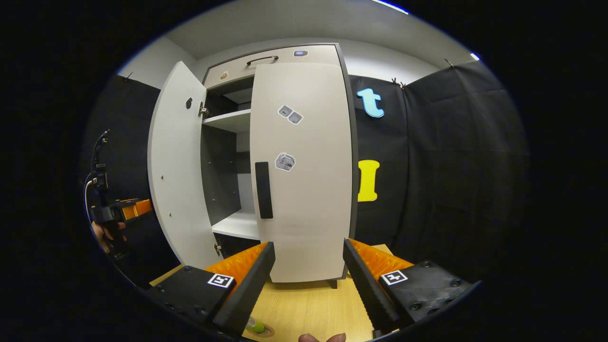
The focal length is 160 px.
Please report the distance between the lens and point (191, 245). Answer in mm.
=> Roughly 328mm from the viewpoint.
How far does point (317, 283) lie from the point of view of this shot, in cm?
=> The camera is 50.4cm from point (317, 283).
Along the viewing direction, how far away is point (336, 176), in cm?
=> Depth: 37.2cm.
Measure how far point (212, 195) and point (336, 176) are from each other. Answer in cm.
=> The distance is about 46.7cm.
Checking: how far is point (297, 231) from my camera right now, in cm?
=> I'd say 37.5cm.
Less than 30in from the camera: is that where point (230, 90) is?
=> Yes.
